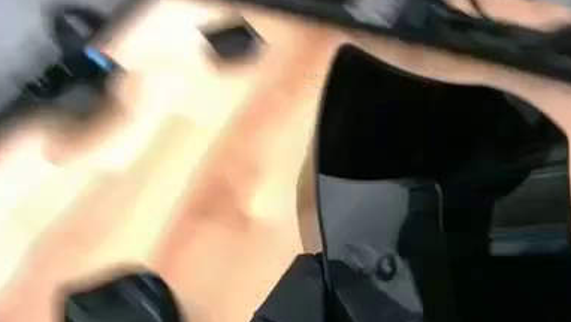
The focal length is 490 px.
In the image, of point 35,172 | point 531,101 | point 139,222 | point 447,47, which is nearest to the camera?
point 139,222

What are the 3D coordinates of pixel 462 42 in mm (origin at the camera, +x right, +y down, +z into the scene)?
(221, -147, 614)

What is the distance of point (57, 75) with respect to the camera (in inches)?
20.95

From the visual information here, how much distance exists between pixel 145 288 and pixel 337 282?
31.1 centimetres

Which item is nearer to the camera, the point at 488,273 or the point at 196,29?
the point at 488,273

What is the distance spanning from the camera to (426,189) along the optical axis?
138 millimetres

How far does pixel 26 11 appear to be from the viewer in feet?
7.23

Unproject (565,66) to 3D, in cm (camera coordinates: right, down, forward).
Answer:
(33.9, -11.3, 59.1)

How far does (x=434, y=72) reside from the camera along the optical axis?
0.60 meters

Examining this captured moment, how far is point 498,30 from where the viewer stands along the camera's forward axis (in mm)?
633

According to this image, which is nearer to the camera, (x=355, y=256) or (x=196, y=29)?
(x=355, y=256)

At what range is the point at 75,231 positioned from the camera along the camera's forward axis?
426 mm

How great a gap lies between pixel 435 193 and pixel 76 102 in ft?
1.54

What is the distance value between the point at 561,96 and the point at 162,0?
1.725 ft

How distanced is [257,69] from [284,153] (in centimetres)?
13.9

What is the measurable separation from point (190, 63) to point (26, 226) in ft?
0.88

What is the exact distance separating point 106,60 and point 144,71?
1.91 inches

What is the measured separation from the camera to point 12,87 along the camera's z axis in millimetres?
520

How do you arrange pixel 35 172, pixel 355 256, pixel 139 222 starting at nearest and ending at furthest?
1. pixel 355 256
2. pixel 139 222
3. pixel 35 172

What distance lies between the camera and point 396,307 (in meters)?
0.08

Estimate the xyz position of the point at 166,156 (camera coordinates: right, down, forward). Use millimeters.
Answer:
(-120, -4, 490)

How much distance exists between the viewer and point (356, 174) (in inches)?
5.01

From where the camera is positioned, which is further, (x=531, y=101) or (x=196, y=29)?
(x=196, y=29)
